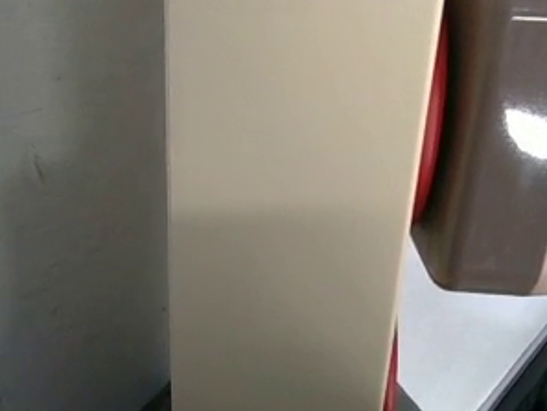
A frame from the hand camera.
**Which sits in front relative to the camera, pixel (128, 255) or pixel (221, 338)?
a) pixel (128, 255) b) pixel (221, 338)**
b) pixel (221, 338)

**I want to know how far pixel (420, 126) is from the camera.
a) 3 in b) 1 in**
a) 3 in

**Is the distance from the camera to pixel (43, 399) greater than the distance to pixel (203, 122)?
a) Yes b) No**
a) Yes

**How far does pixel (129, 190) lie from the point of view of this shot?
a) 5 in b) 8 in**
a) 5 in

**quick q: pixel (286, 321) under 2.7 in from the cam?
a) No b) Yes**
a) No

